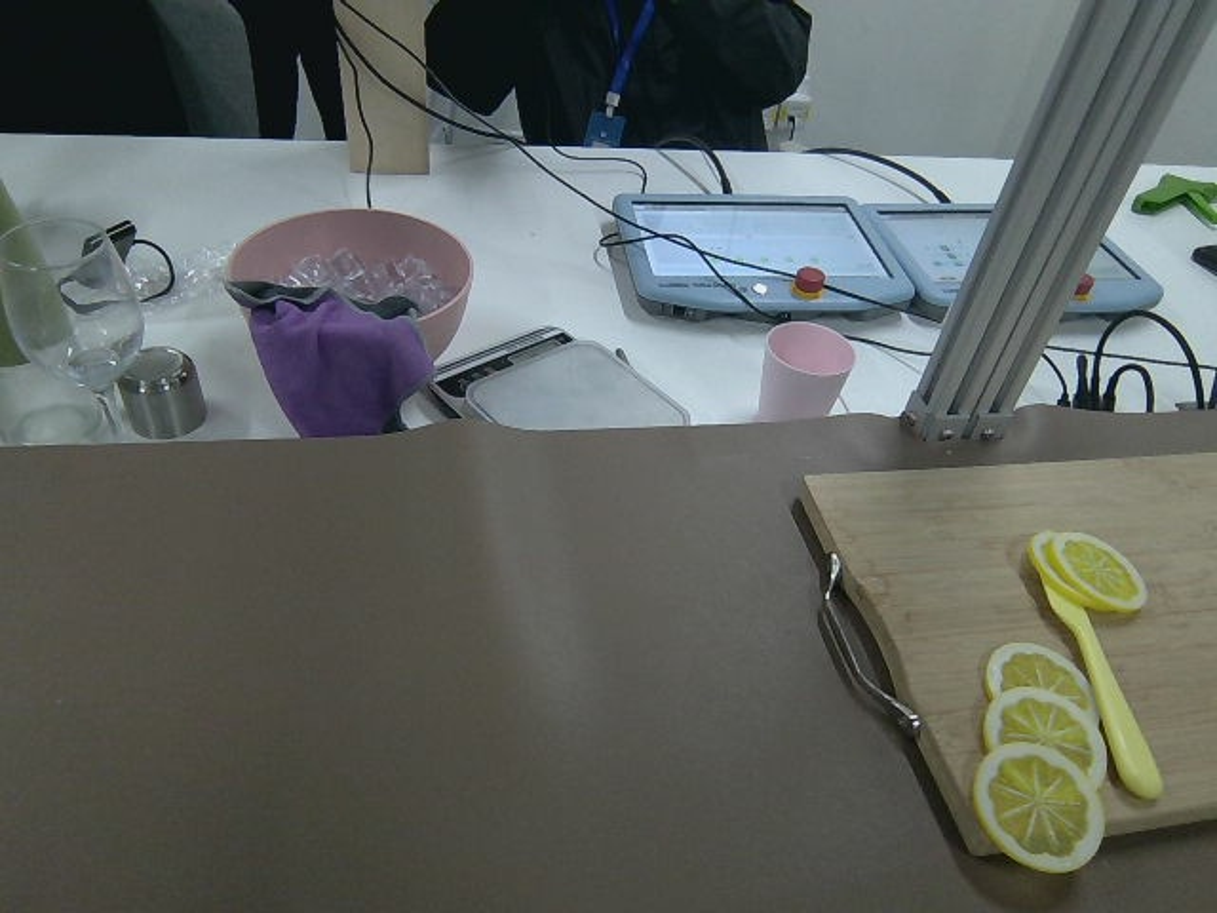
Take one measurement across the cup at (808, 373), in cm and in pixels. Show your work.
Actual size ≈ 6.6 cm
Opposite edges: (764, 369), (845, 378)
Apparent size = √((845 - 764)² + (378 - 369)²) = 81 px
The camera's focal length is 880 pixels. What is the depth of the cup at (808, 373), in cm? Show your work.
Distance from the camera = focal length · actual size / apparent size = 880 · 6.6 / 81 = 71.7 cm
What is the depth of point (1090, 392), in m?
0.777
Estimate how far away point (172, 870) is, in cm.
36.4
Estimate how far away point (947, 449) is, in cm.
61.1
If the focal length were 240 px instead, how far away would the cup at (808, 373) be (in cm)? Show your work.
Distance from the camera = focal length · actual size / apparent size = 240 · 6.6 / 81 = 19.6 cm
